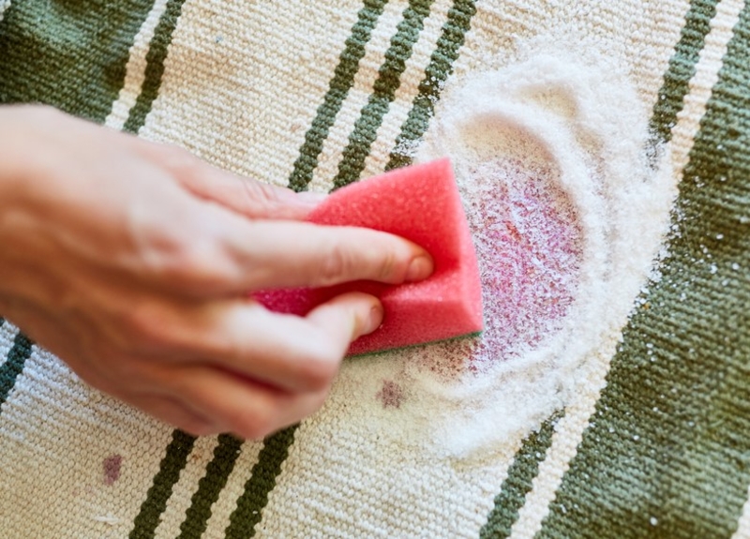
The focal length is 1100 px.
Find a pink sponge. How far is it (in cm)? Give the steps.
Location: (427, 228)
Endpoints: (402, 346), (408, 168)
Size in the image = √((408 - 402)² + (346 - 168)²) = 178 px
Actual size ≈ 6.8 cm
Depth = focal length × actual size / size in the image = 1100 × 6.8 / 178 = 42.0 cm
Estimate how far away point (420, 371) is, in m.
0.447
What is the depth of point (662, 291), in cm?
43.2
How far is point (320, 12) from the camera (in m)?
0.480
